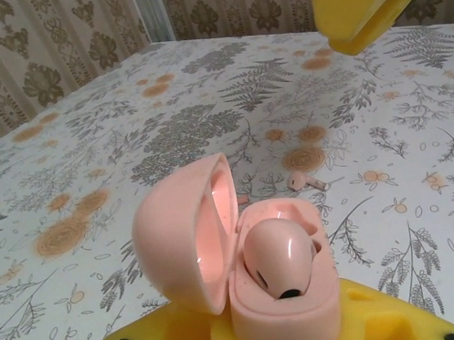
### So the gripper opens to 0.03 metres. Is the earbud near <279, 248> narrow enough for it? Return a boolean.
true

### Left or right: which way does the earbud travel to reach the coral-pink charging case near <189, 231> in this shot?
left

